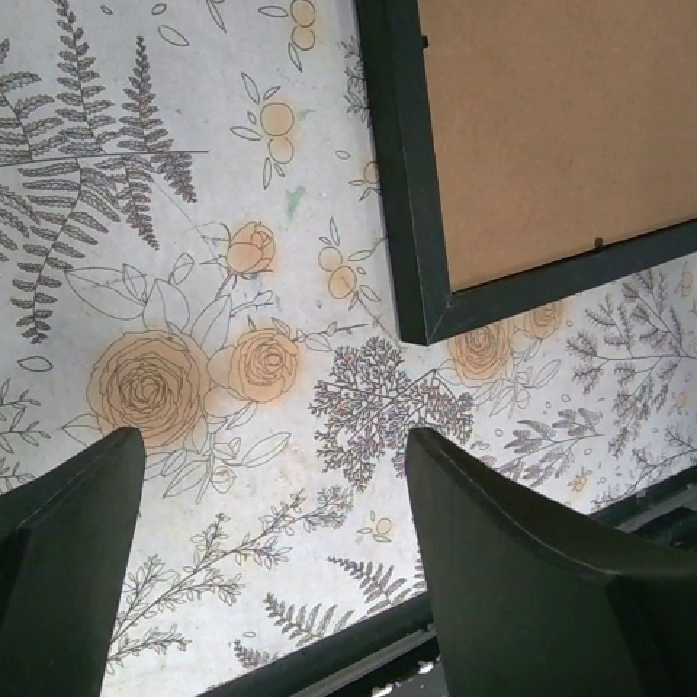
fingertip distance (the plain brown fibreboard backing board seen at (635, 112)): 25cm.
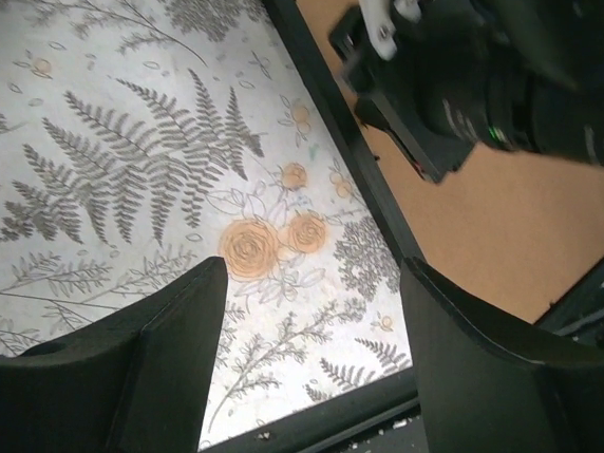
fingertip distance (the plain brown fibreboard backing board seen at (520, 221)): 29cm.
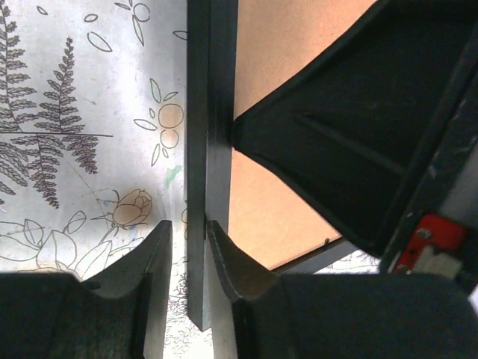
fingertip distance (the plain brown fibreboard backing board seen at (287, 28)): 11cm.
